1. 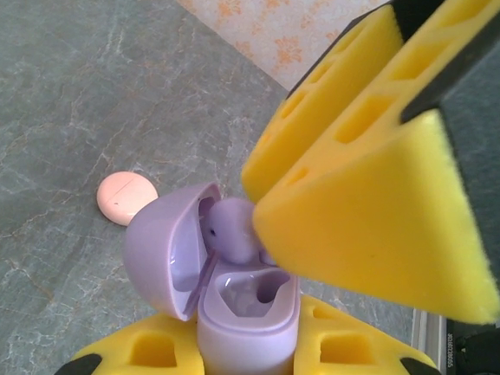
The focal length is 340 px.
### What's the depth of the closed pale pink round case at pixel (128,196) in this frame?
27.5 cm.

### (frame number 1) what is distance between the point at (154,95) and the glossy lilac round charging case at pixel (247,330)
38.9 cm.

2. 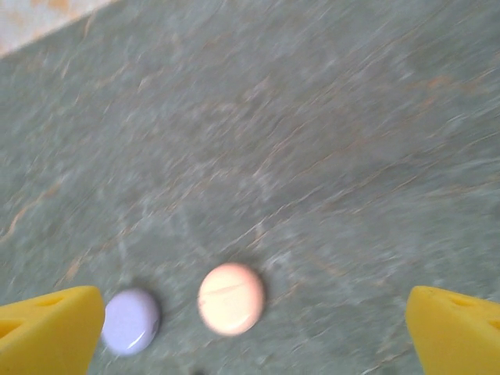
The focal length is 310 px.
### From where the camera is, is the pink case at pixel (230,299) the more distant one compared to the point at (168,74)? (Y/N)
N.

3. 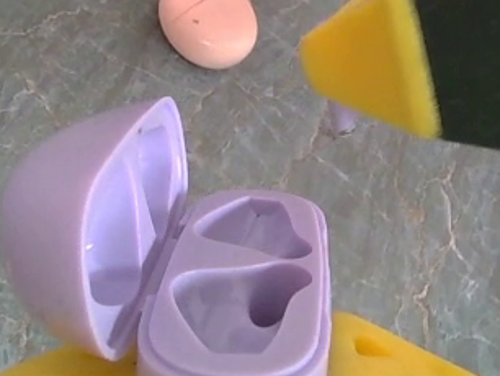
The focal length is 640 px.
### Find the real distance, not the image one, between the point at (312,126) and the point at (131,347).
26.3 cm.

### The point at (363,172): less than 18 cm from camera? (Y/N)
N.

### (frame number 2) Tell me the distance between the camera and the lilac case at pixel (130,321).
24.0 cm.

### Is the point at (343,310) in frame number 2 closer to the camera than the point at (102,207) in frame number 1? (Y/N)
Y.

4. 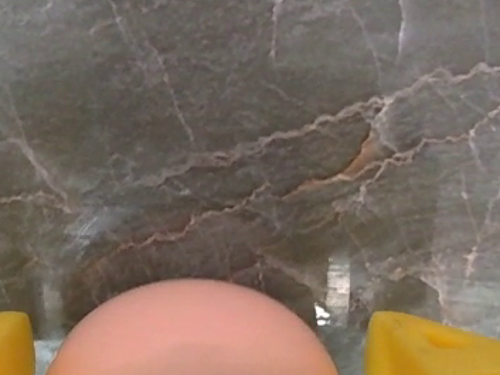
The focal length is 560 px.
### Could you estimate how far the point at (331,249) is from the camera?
9.6 cm.

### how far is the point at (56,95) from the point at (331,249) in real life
5.1 cm.

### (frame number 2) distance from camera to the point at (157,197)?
28.9 cm.

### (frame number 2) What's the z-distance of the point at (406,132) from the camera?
22.9 cm.

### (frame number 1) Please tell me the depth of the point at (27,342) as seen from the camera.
20.1 cm.

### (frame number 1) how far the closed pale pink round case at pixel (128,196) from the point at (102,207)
2.2 cm.

